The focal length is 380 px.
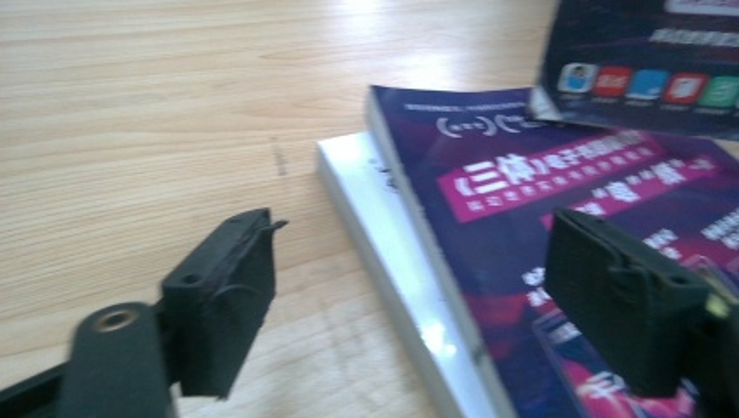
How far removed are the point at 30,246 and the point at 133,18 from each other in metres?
0.190

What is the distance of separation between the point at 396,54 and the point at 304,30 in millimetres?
72

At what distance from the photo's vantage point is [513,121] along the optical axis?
194 millimetres

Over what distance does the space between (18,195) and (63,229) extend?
3.1 centimetres

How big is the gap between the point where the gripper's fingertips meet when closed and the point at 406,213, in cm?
4.5

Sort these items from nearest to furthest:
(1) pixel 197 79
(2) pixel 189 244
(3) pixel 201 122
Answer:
1. (2) pixel 189 244
2. (3) pixel 201 122
3. (1) pixel 197 79

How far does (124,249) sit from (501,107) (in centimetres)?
19.1

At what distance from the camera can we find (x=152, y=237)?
16.2 centimetres

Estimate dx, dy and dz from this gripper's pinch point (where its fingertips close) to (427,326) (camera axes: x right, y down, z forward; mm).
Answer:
(10, 33, 16)

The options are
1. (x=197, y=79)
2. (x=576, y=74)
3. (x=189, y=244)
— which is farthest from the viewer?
(x=197, y=79)

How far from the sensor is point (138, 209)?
17.0cm

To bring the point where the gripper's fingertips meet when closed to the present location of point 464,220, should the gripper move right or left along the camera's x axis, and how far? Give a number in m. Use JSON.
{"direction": "right", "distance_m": 0.028}

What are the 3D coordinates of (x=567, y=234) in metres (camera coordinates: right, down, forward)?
(0.046, 0.006, 0.089)

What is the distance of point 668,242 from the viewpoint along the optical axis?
0.157 metres

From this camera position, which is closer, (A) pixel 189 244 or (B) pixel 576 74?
(A) pixel 189 244

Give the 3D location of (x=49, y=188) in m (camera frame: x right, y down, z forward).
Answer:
(-0.147, -0.009, 0.172)

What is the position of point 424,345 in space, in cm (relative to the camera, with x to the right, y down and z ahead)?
(1.8, 4.6, 12.8)

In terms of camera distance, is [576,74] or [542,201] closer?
[542,201]

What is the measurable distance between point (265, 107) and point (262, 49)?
0.064m

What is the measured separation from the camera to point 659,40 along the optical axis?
0.174m

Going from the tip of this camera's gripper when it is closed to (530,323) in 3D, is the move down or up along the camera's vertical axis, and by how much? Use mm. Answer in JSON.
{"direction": "down", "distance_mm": 31}

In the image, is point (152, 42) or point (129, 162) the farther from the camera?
point (152, 42)

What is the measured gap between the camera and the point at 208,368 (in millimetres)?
67

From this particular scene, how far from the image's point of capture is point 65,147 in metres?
0.188

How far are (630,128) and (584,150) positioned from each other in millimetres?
30

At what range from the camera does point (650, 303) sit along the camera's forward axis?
2.60 inches

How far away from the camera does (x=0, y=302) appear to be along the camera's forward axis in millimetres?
140
